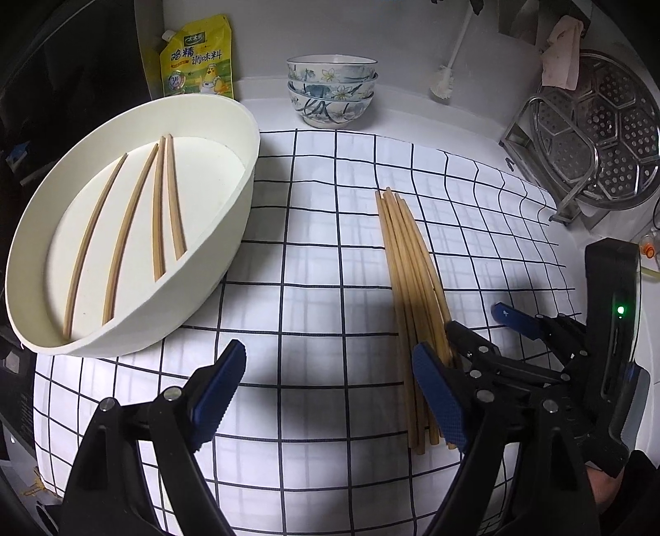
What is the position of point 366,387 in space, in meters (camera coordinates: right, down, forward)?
(0.026, 0.080, 0.168)

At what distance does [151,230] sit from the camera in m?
0.175

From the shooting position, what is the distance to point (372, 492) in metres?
0.130

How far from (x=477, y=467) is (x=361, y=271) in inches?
6.95

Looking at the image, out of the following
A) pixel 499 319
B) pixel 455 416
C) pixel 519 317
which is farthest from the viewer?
pixel 499 319

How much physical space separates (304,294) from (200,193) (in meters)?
0.131

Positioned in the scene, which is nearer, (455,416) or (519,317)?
(455,416)

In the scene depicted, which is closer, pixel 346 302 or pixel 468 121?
pixel 346 302

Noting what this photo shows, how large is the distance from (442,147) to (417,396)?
0.359 meters

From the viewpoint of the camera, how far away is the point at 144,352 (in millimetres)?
153

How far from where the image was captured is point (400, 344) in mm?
185

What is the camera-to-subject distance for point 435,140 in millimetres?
344

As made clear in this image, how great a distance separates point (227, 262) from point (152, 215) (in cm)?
9.9

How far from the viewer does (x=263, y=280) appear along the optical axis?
19.4cm

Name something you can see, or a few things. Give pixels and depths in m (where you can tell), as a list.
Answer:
- checked cloth (322,231): 0.224 m
- cream basin (243,173)

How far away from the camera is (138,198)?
189 mm

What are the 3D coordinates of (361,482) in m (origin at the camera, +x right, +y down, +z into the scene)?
(0.022, 0.144, 0.133)

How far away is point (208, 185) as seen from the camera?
20.4cm
